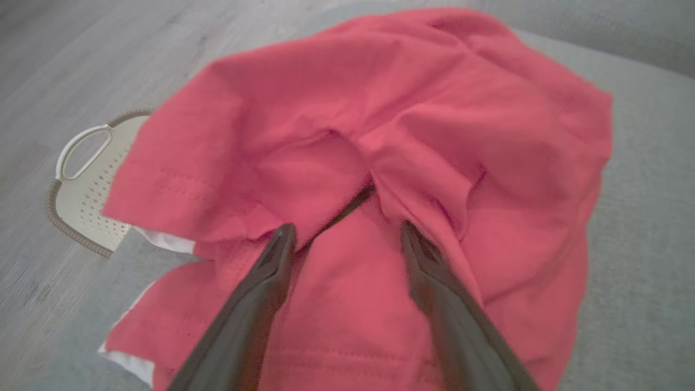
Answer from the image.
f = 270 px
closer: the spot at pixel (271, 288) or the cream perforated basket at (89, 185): spot at pixel (271, 288)
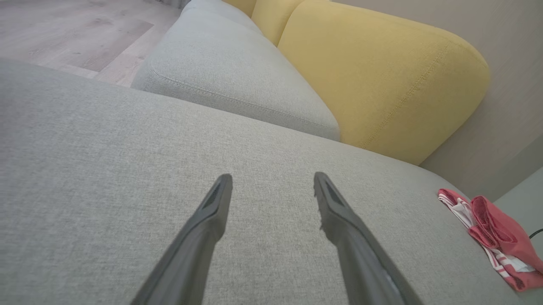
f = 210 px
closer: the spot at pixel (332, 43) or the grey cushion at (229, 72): grey cushion at (229, 72)
